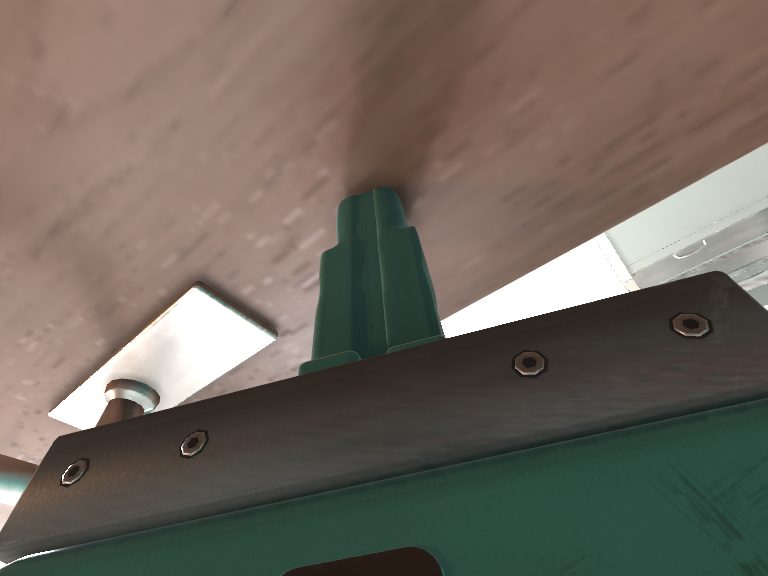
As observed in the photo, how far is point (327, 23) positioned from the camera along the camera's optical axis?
0.371 ft

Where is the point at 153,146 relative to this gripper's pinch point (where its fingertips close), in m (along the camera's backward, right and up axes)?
(0.014, -0.069, 0.020)

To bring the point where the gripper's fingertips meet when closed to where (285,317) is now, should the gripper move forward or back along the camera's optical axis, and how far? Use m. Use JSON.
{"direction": "forward", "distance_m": 0.038}

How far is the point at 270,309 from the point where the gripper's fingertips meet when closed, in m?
0.065

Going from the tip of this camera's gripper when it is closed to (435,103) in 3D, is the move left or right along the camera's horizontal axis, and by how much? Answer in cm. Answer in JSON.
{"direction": "right", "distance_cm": 1.8}

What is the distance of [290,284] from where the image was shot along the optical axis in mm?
175

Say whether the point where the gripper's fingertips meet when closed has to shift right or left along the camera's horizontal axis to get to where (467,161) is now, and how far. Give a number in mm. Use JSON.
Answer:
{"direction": "right", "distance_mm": 30}

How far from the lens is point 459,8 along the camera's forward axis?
0.360 ft

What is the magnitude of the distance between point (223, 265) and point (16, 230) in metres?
0.074

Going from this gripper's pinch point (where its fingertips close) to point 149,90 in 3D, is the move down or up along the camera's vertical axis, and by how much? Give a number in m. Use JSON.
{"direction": "up", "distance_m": 0.032}

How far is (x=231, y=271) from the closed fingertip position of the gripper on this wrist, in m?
0.062

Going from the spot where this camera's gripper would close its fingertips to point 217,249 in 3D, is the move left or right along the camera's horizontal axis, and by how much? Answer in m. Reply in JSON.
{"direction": "left", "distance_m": 0.059}

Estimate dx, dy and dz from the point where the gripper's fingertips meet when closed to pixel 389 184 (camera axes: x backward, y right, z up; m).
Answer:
(0.007, 0.005, 0.009)

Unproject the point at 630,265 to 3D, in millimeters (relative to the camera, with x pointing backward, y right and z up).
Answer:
(-1764, 991, 90)

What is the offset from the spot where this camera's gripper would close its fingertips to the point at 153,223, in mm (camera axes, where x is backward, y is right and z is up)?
(-6, -79, -1)

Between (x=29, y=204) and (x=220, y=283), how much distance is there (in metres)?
0.068

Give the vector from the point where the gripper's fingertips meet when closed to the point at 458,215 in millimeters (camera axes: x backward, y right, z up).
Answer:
(0, 29, 1)

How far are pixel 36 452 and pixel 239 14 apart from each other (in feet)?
1.002

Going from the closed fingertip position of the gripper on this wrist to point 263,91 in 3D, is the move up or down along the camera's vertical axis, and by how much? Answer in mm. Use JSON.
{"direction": "up", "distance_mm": 32}

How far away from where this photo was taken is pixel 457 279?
0.560ft
